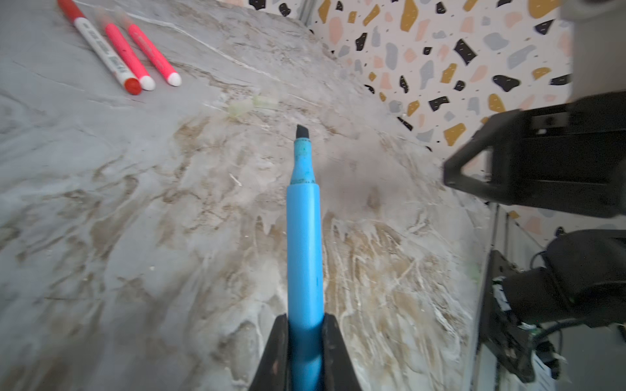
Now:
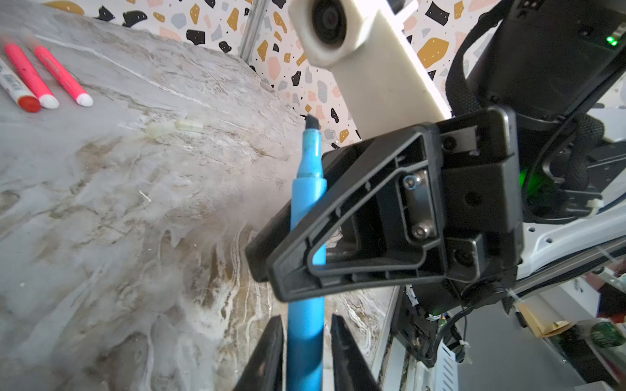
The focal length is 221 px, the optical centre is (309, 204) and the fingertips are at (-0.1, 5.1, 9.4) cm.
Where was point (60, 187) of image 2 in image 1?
[167, 171]
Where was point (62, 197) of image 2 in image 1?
[169, 182]
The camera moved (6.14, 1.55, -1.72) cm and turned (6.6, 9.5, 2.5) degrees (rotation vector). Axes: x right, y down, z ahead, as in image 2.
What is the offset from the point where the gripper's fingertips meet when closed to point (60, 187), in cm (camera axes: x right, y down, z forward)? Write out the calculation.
Match in image 1: (167, 171)
Lens distortion: small
Corrected for the turn = (167, 171) rotated by (-6.6, -9.5, -2.5) degrees = (109, 202)
Disparity in x = 109 - 60 = 49 px
Pixels from centre = 109 - 309 = -200 px
Depth = (focal length * move right - pixels from centre * move ahead) / disparity = (221 * 6.14 - (-200) * (-1.72)) / 49 = (1356.94 - 344) / 49 = 1012.94 / 49 = 20.7 cm
Right of the camera = (x - centre x) * depth / focal length = (60 - 309) * 20.7 / 221 = -23.3 cm
Down from the camera = (y - centre y) * depth / focal length = (187 - 204) * 20.7 / 221 = -1.6 cm
Offset = (right, down, depth) - fingertips = (-23.3, -1.6, 20.7) - (-0.1, 5.1, 9.4) = (-23.2, -6.7, 11.3) cm
Between the fingers? no
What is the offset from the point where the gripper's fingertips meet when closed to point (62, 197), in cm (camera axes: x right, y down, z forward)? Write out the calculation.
Match in image 1: (169, 182)
Lens distortion: small
Corrected for the turn = (169, 182) rotated by (-6.6, -9.5, -2.5) degrees = (111, 214)
Disparity in x = 111 - 62 = 49 px
Pixels from centre = 111 - 309 = -198 px
Depth = (focal length * move right - pixels from centre * move ahead) / disparity = (221 * 6.14 - (-198) * (-1.72)) / 49 = (1356.94 - 340.56) / 49 = 1016.38 / 49 = 20.7 cm
Right of the camera ≈ -23.3 cm
Down from the camera ≈ -0.7 cm
Offset = (right, down, depth) - fingertips = (-23.3, -0.7, 20.7) - (-0.1, 5.1, 9.4) = (-23.2, -5.8, 11.3) cm
Between the fingers? no
